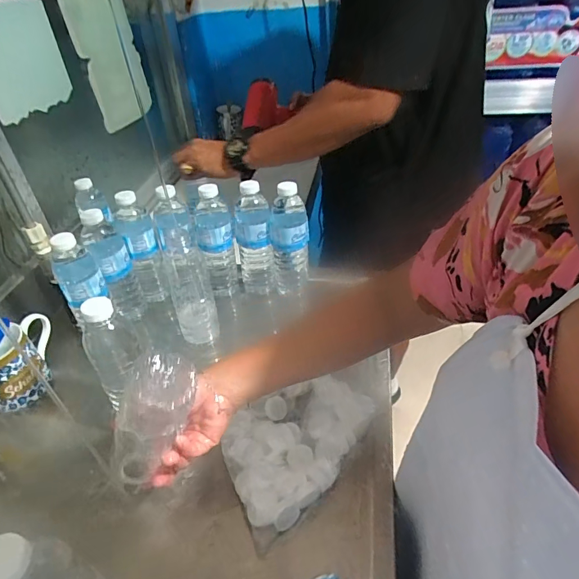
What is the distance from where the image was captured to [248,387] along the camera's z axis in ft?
1.50

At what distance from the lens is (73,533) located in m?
0.49

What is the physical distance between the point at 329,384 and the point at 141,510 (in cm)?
27.4

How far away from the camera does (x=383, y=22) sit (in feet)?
2.25

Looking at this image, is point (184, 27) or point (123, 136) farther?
point (184, 27)

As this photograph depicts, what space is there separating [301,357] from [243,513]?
0.644ft

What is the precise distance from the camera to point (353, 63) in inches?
27.68

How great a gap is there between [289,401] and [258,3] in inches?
51.82

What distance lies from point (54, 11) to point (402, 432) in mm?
1001

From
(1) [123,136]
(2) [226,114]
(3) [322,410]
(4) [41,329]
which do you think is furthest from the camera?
(2) [226,114]

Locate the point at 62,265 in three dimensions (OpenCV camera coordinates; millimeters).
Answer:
(-326, -35, 587)

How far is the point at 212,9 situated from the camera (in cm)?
128.3

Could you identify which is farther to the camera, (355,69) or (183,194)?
(183,194)

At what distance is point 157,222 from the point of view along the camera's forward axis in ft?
2.18

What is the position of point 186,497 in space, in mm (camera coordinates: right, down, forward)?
(-124, 249, 491)

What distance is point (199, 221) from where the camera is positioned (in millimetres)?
683

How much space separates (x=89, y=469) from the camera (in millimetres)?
514

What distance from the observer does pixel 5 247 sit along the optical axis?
74.1cm

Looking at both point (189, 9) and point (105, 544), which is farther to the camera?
point (189, 9)

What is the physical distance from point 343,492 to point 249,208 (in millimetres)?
453

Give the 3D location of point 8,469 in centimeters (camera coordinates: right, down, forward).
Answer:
(-39.8, 25.5, 57.9)

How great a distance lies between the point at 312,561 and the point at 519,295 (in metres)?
0.35

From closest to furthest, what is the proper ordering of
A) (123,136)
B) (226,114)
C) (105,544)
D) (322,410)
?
1. (105,544)
2. (322,410)
3. (123,136)
4. (226,114)
